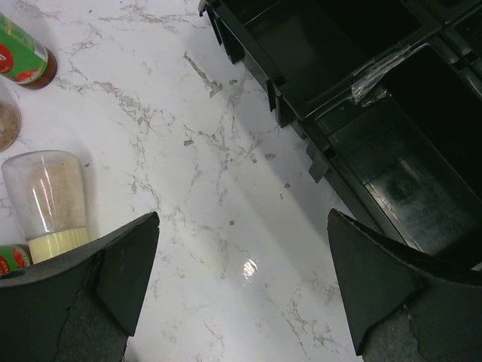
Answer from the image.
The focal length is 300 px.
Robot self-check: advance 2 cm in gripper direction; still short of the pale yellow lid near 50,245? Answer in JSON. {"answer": true}
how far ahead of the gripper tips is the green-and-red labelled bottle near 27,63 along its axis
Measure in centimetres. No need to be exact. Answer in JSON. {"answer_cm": 21}
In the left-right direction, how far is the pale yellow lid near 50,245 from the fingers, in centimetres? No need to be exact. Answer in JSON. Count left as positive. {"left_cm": 17}
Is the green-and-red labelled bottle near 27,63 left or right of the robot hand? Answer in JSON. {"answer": "left"}
